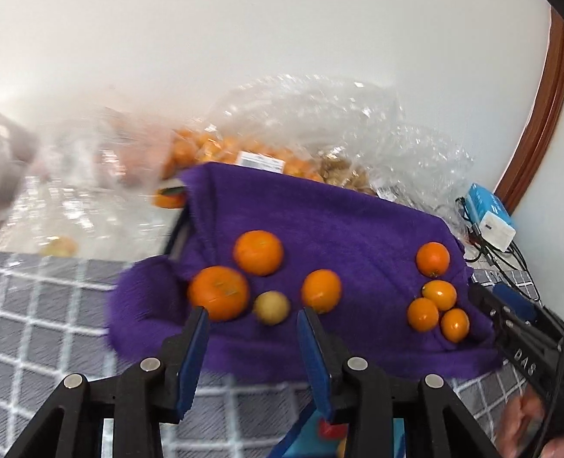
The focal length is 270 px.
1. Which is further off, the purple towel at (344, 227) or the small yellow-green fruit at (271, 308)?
The purple towel
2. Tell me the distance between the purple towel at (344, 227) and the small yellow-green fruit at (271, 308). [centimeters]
15.5 cm
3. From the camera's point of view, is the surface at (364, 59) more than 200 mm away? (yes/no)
Yes
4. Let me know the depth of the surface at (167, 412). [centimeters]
5.5 cm
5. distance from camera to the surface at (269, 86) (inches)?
11.8 in
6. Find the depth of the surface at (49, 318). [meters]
0.140 m
